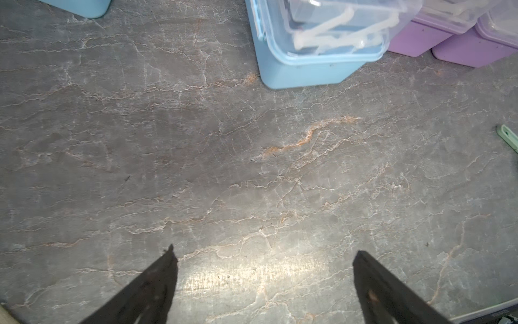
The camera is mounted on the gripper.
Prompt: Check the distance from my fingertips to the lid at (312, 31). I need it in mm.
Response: 176 mm

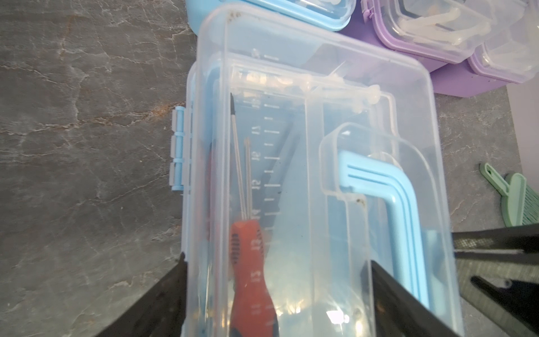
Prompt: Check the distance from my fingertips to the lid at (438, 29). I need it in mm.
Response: 280 mm

